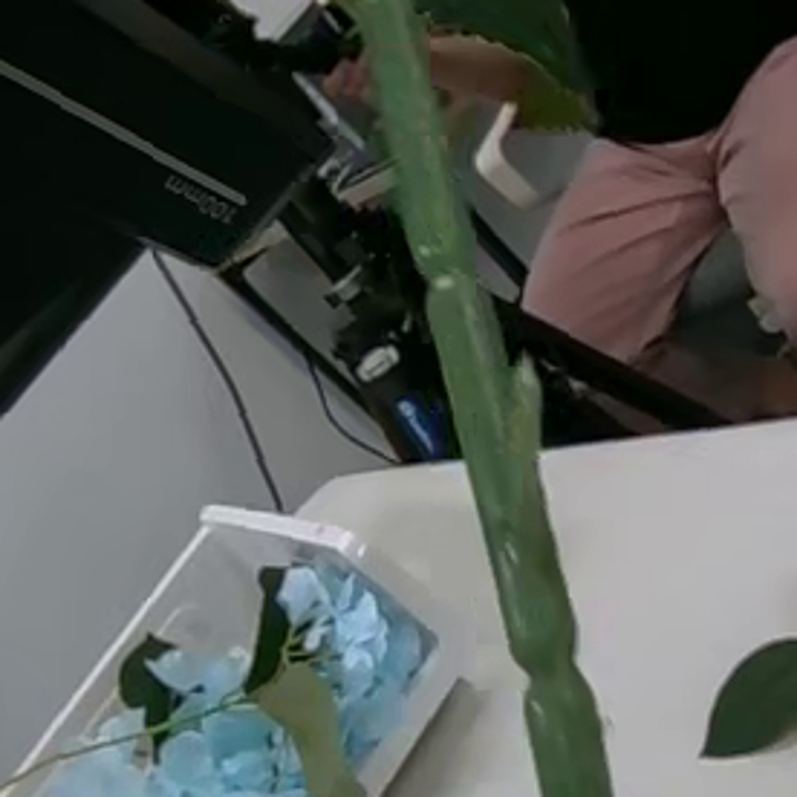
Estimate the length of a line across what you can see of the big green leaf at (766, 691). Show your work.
Physical size ~ 5.6 cm
Opposite edges: (745, 754), (785, 639)
Apparent size = sqrt((785 - 745)**2 + (754 - 639)**2) = 122 px
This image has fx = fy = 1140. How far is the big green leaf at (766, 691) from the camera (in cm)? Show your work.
Distance = focal length * physical size / apparent size = 1140 * 5.6 / 122 = 52.3 cm
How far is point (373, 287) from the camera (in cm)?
101.7
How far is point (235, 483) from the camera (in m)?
2.549
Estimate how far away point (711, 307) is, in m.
1.553
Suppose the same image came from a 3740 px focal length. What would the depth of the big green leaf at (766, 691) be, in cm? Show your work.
Distance = focal length * physical size / apparent size = 3740 * 5.6 / 122 = 171.7 cm
